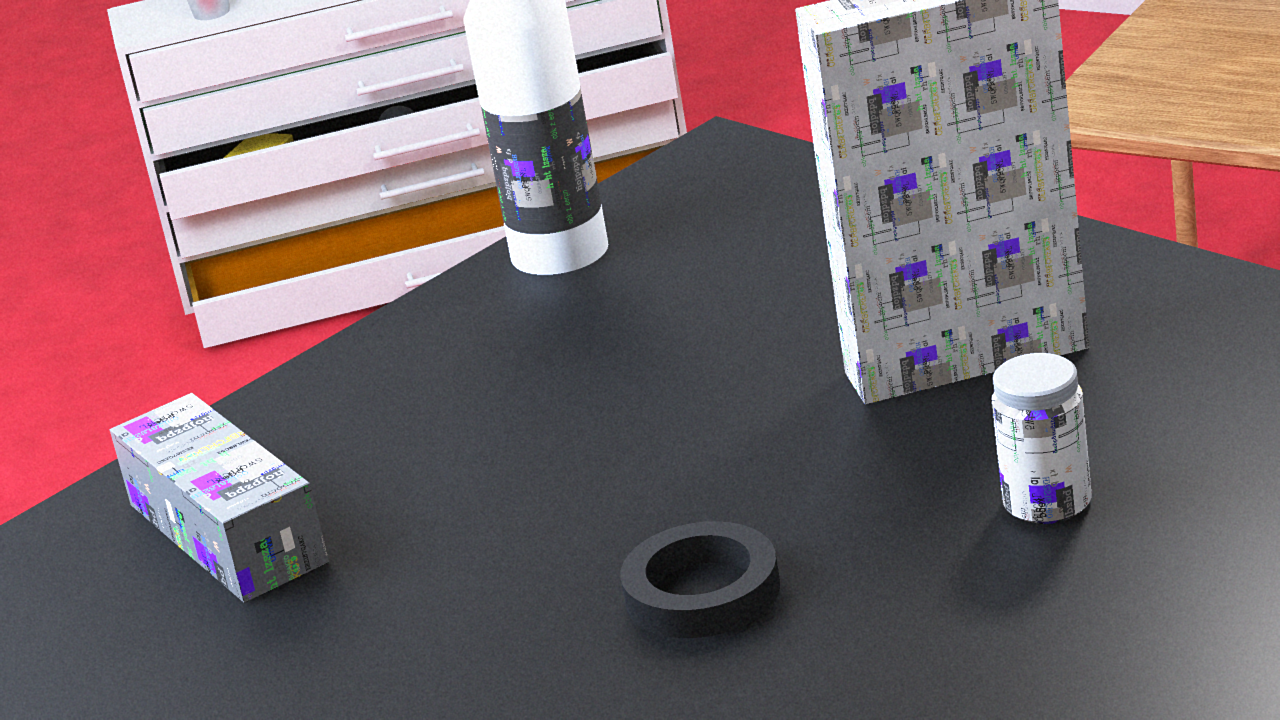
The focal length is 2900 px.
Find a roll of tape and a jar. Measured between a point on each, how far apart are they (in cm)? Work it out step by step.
Roll of tape: at (706, 606), depth ≈ 202.6 cm
Jar: at (1041, 438), depth ≈ 205.2 cm
Gap across the image ≈ 26.4 cm
Depth gap = 205.2 - 202.6 = 2.6 cm
Distance = √(gap across the image² + depth gap²) = √(26.4² + 2.6²) = 26.5 cm
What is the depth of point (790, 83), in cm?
484.6
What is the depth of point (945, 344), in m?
2.27
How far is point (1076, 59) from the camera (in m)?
4.75
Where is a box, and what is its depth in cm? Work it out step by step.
Position in the image: (944, 186)
Edges: (822, 205), (1073, 171)
Apparent size = √((1073 - 822)² + (205 - 171)²) = 253 px
Actual size ≈ 19.5 cm
Depth = focal length · actual size / apparent size = 2900 · 19.5 / 253 = 223.5 cm
